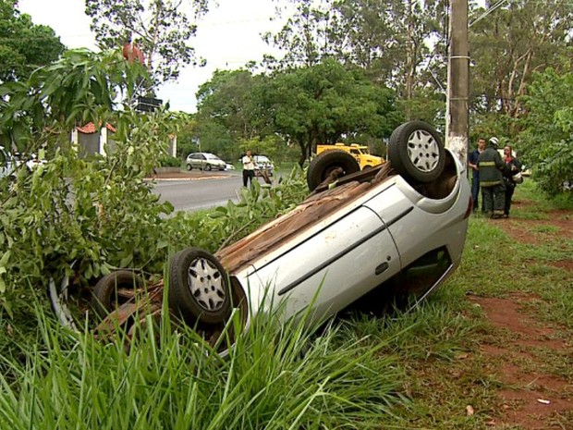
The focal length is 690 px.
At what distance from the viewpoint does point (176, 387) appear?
253cm

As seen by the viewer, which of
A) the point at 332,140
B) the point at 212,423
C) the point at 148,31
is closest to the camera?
the point at 212,423

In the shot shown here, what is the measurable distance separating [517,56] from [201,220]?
51.4 meters

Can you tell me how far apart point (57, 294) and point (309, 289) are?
4.77ft

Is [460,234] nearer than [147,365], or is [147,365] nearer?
[147,365]

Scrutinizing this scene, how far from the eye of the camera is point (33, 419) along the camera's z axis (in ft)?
7.34

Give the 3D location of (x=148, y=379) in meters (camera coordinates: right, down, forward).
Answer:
(-0.52, 0.62, 2.59)

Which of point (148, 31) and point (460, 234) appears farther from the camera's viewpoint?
point (148, 31)

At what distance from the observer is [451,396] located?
11.7ft

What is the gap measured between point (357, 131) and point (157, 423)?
53144 millimetres

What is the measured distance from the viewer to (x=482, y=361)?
13.6ft

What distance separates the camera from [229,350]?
2.84m

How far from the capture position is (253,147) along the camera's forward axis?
37.6 m

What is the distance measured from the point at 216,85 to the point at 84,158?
74.5 meters

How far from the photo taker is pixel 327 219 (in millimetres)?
4172

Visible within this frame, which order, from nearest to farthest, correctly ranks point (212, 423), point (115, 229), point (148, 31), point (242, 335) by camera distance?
point (212, 423) < point (242, 335) < point (115, 229) < point (148, 31)

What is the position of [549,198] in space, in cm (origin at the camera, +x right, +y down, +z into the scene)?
(610, -39, 1602)

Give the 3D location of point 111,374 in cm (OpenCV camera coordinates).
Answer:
(-63, 58, 249)

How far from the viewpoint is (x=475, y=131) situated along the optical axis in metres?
49.1

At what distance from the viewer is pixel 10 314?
3504 mm

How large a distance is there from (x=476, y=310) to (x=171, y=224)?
2.43 meters

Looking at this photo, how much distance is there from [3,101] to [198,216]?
6.86ft

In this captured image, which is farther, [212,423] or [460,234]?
[460,234]
